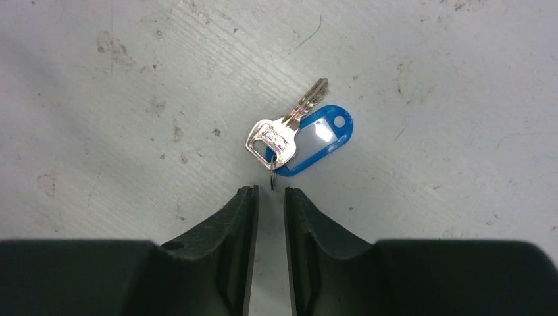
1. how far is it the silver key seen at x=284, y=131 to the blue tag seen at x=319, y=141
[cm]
about 1.9 cm
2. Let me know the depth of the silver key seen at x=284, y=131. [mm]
about 147 mm
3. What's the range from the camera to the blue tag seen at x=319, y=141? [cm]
about 14.8 cm
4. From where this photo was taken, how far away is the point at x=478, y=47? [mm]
about 143 mm
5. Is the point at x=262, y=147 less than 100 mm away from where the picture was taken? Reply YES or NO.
NO
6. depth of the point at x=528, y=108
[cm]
about 14.7 cm
